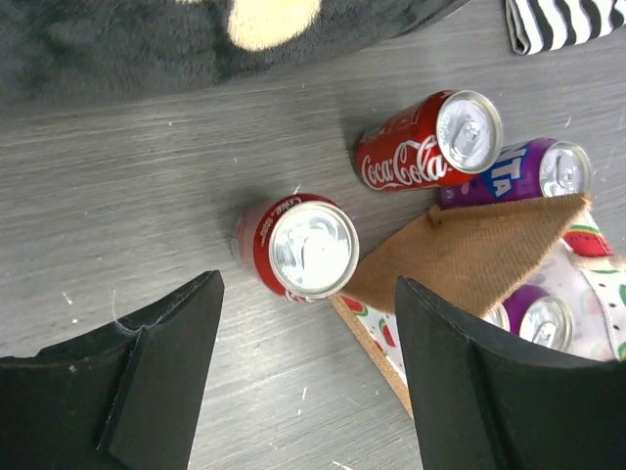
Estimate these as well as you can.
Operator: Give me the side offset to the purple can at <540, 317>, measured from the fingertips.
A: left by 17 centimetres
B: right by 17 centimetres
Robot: B
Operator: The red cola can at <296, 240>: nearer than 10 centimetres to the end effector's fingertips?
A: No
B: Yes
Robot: B
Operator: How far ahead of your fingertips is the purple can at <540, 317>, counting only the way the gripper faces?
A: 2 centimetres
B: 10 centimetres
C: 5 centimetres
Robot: C
